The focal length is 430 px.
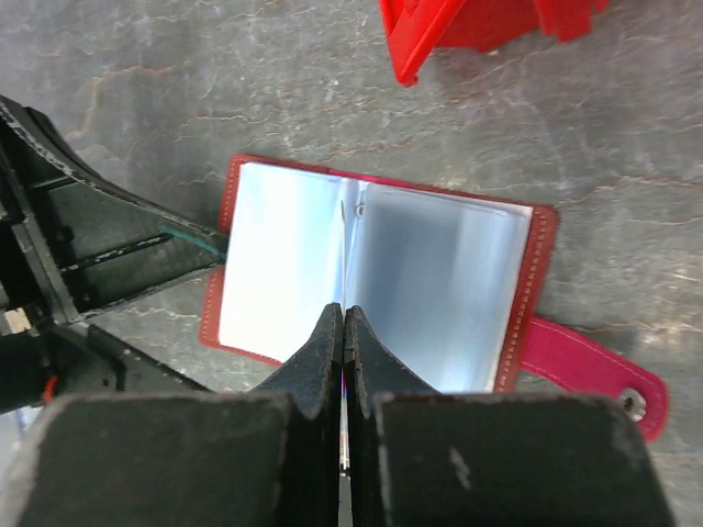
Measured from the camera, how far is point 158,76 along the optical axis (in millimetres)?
256

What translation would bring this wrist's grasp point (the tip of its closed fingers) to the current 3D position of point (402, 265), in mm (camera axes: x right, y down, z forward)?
(25, -18, 34)

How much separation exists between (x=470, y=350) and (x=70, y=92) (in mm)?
319

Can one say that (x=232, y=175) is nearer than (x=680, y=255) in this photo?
No

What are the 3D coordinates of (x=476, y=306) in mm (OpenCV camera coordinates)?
(51, 17, 172)

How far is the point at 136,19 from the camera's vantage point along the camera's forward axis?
0.261 meters

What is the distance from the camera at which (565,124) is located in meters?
0.154

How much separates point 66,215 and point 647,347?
0.798 feet

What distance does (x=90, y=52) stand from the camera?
286 mm

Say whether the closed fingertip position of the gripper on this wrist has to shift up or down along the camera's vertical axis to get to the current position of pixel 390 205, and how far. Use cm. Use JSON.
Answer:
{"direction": "up", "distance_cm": 4.3}

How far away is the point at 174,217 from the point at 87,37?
0.175m

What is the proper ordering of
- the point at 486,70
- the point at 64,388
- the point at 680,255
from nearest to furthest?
the point at 680,255, the point at 486,70, the point at 64,388

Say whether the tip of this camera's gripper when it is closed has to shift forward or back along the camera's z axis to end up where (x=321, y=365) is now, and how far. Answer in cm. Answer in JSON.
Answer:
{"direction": "back", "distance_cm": 5.6}

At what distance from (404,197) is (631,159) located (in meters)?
0.082

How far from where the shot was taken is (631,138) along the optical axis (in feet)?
0.475

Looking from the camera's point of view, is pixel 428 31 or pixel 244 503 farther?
pixel 428 31

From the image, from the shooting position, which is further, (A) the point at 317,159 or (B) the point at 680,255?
(A) the point at 317,159

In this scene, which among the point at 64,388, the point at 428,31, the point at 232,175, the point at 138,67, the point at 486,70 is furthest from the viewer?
the point at 64,388

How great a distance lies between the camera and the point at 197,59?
23.9cm

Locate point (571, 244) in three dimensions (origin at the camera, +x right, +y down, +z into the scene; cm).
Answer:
(8.1, -0.8, 15.7)

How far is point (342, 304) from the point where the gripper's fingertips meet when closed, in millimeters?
48

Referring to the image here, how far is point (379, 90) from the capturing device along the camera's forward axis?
0.616ft

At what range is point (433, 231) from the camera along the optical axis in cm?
17.7

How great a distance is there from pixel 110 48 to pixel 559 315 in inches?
12.00

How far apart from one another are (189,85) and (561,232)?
211 mm

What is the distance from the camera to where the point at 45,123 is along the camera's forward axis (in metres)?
0.209

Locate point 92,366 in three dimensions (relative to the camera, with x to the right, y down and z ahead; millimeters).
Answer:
(-183, 72, 305)
